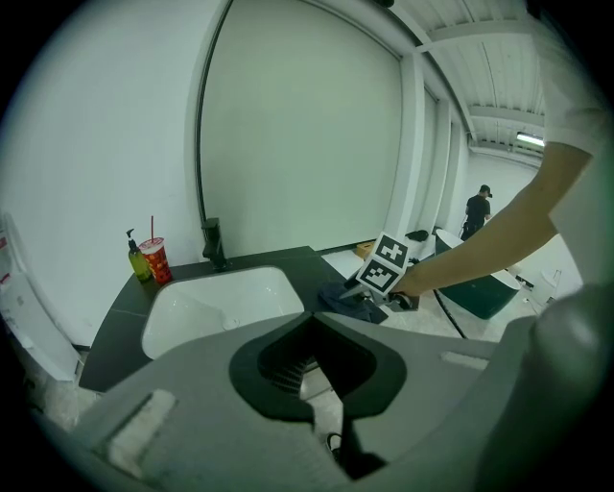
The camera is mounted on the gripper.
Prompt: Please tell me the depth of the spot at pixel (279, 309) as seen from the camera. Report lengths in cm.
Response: 42.9 centimetres.

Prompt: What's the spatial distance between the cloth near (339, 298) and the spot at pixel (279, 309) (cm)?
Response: 20.1 centimetres.

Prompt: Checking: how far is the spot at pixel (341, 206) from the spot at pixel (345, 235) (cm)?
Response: 26.1 centimetres.

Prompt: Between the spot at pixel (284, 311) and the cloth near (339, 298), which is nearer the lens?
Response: The cloth near (339, 298).

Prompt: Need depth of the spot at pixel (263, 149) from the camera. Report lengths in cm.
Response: 63.7 centimetres.

